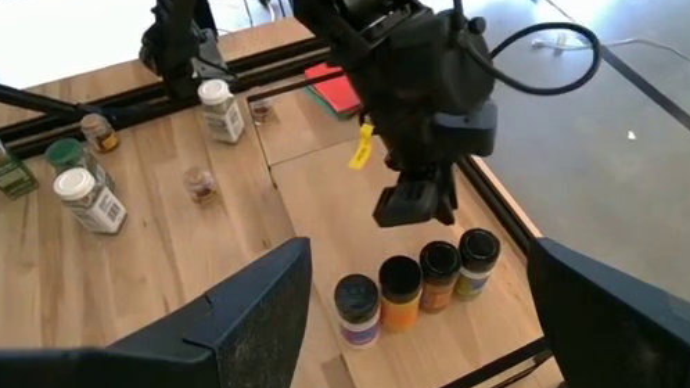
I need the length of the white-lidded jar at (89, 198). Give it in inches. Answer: 4.3 inches
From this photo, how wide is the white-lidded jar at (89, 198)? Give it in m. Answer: 0.053 metres
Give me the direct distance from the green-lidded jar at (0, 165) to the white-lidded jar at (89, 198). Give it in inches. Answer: 7.6 inches
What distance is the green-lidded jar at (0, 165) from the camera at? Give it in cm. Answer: 65.6 centimetres
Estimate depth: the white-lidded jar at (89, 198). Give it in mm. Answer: 590 millimetres
